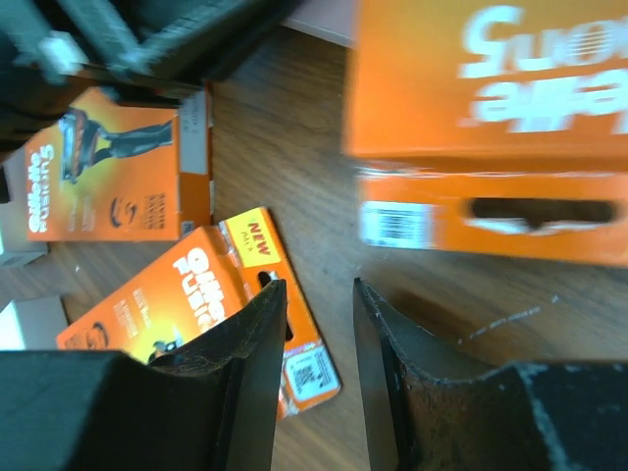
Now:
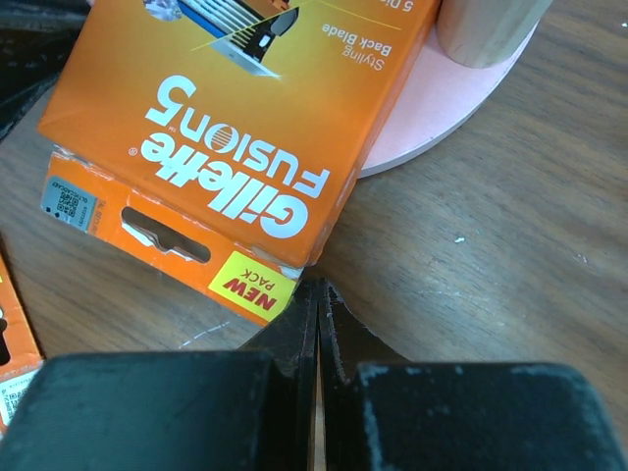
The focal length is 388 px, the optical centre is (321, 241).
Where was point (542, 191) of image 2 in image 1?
out of view
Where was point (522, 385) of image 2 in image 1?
on the gripper
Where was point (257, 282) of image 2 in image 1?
out of view
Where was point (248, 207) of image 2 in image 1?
out of view
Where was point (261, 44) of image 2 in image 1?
out of view
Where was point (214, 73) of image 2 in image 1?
out of view
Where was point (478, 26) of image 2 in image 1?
out of view
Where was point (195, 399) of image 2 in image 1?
on the gripper
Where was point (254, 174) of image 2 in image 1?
out of view
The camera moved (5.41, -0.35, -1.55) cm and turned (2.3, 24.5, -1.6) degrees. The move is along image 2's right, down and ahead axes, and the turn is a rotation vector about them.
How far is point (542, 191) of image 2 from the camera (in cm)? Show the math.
Match in image 1: out of view, so can't triangulate
Depth ≈ 15.7 cm
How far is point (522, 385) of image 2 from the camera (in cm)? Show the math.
Match in image 1: it moves with the camera, so can't triangulate
Depth ≈ 3.2 cm
